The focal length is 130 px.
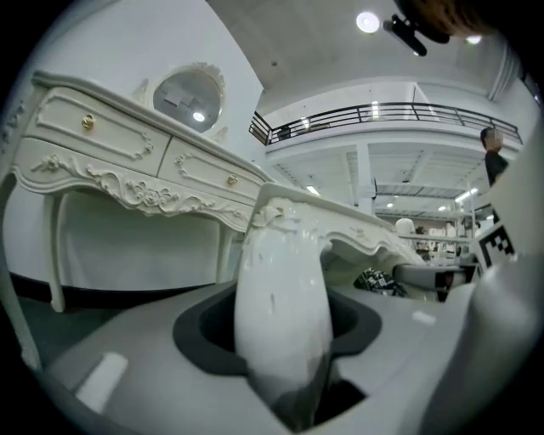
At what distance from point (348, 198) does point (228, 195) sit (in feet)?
19.040

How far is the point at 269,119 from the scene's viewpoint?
401.7cm

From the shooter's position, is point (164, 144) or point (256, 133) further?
point (256, 133)

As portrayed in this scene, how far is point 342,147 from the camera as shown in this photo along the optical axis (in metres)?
2.217

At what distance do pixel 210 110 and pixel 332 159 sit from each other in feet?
9.629

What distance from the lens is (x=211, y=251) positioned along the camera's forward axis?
758 millimetres

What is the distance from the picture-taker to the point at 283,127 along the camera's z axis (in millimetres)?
3375

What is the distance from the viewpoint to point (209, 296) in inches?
2.83

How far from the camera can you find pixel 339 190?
15.016ft

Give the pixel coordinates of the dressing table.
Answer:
[127, 169]

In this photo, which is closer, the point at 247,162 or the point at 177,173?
the point at 177,173

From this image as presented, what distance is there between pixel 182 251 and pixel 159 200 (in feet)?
1.648

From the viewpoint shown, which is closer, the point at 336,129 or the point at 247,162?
the point at 247,162

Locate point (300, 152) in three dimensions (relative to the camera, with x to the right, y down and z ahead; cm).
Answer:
(56.3, -148.2, 272.1)

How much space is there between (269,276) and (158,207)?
31.8cm

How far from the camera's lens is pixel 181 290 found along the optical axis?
593 mm

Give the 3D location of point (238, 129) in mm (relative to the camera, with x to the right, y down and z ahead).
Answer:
(-287, -673, 850)

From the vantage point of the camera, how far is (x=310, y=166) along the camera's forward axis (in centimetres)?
353.5
